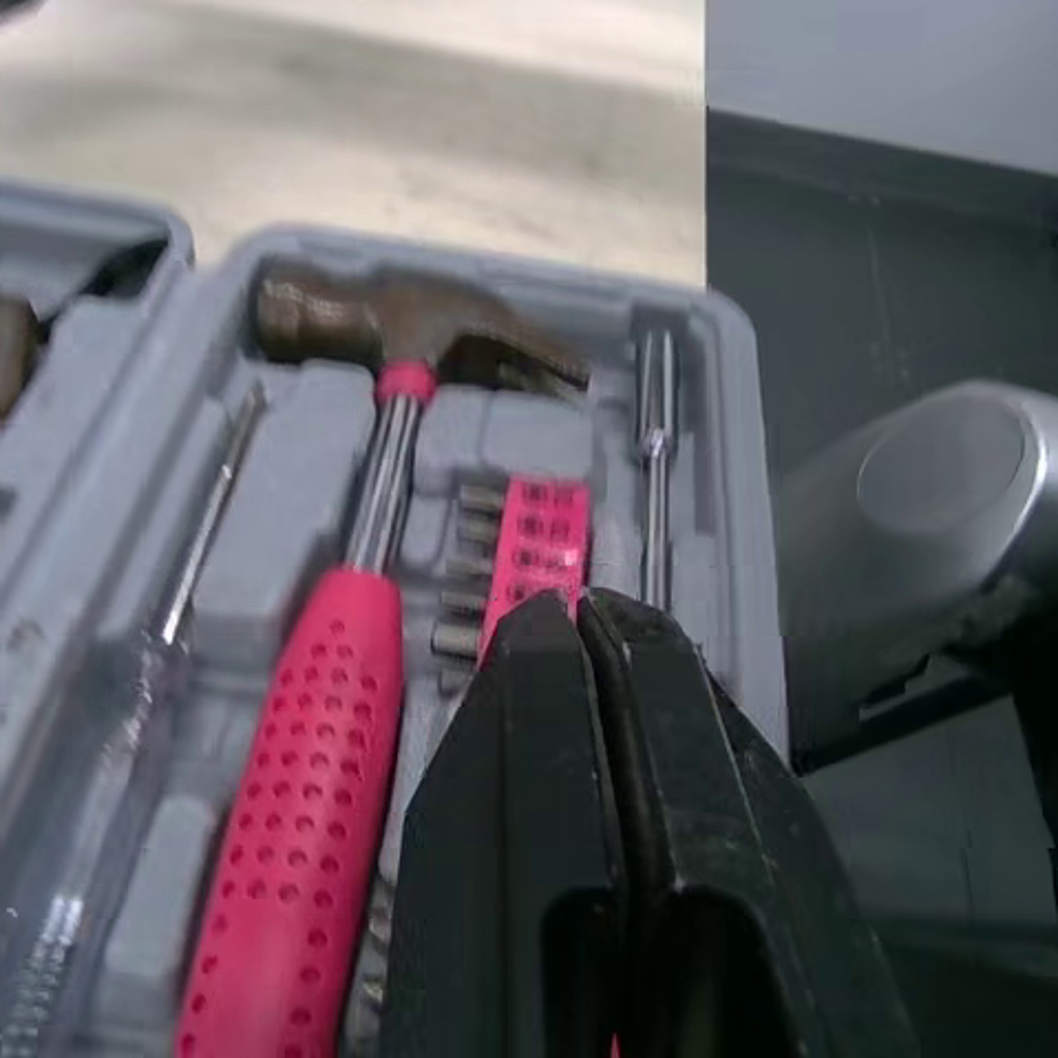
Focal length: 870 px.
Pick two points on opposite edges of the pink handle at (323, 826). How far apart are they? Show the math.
Real size ≈ 2.1 cm
Opposite edges: (233, 807), (378, 838)
Size in pixels = sqrt((378 - 233)^2 + (838 - 807)^2) = 148 px
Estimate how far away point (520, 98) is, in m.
0.278
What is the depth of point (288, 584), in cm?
14.2
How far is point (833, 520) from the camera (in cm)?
31.0
